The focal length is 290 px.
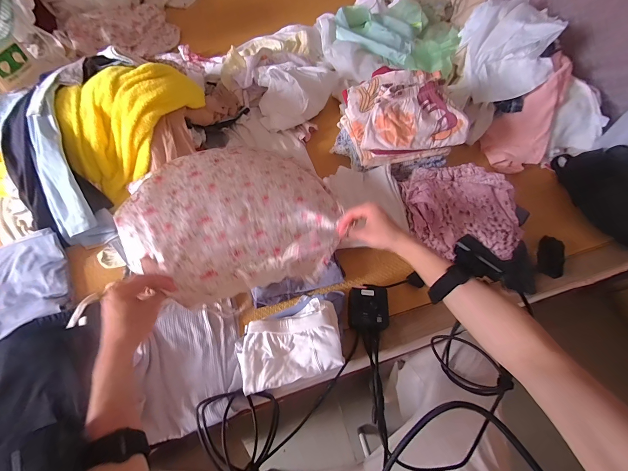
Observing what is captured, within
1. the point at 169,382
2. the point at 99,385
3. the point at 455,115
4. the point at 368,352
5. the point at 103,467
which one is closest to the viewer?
the point at 103,467

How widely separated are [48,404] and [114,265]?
9.97 inches

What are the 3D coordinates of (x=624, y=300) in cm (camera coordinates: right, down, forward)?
(117.6, 24.7, 107.9)

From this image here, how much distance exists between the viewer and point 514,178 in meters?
0.840

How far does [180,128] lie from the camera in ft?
2.019

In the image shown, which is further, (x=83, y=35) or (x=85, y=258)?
(x=83, y=35)

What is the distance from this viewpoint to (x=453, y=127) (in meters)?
0.675

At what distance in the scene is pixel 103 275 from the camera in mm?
593

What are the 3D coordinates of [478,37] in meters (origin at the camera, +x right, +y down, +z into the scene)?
(0.505, -0.606, 0.875)

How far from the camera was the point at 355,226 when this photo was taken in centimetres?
48.5

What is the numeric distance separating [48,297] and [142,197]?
0.277 meters

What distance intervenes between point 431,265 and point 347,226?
148 millimetres

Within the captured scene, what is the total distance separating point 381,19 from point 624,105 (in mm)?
835

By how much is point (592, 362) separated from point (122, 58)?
76.12 inches

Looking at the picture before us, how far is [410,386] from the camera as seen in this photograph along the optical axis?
64.9 centimetres

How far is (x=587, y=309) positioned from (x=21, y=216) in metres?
1.876

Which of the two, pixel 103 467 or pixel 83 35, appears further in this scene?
pixel 83 35

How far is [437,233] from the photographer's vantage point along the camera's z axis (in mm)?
643

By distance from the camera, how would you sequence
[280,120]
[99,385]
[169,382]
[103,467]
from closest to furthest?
1. [103,467]
2. [99,385]
3. [169,382]
4. [280,120]

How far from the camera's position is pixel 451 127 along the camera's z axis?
677 mm

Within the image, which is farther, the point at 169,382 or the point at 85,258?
the point at 85,258

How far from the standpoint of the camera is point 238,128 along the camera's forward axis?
0.798 metres

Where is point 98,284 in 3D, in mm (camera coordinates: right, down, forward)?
(-439, 100, 583)
